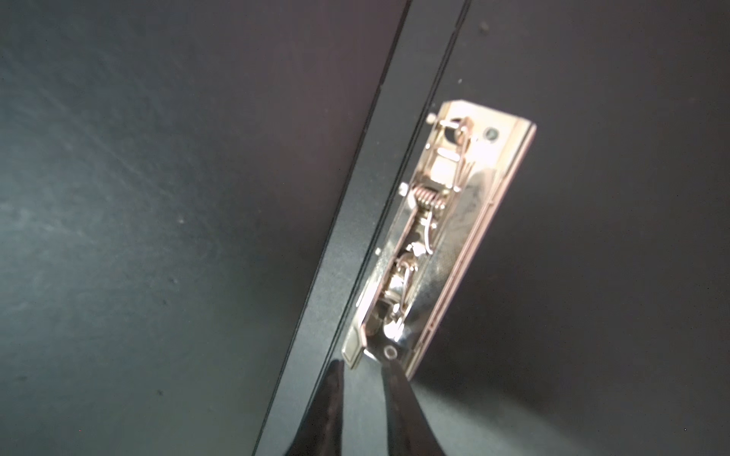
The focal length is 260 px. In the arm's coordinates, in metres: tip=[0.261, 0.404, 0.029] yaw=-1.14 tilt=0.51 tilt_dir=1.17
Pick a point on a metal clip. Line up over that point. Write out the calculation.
Metal clip: at (441, 220)
Where the gripper would land: (363, 368)
Error right in the image ≈ 0.026 m
Error up in the image ≈ 0.053 m
Image right, in the arm's axes = (cos(yaw), sin(yaw)) = (cos(-1.14), sin(-1.14)) = (0.418, -0.909)
Image up, in the arm's axes = (-sin(yaw), cos(yaw)) = (0.909, 0.418)
Move = error right * image right + error up * image up = 0.026 * (0.418, -0.909) + 0.053 * (0.909, 0.418) = (0.059, -0.001) m
Target = tip + move = (0.261, 0.404) + (0.059, -0.001) = (0.320, 0.403) m
Distance to move = sqrt(0.059^2 + (-0.001)^2) = 0.059 m
Lined up before the move (within 0.02 m)? 0.059 >= 0.02, so no
